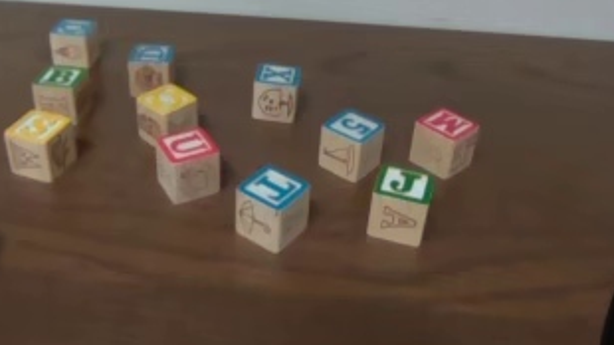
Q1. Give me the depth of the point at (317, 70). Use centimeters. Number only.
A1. 52.8

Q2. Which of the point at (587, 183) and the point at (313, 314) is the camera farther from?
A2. point at (587, 183)

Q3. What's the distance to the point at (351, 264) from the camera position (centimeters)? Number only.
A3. 35.0

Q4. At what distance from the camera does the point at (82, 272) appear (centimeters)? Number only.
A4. 32.9

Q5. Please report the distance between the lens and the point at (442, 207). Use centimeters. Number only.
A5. 39.5

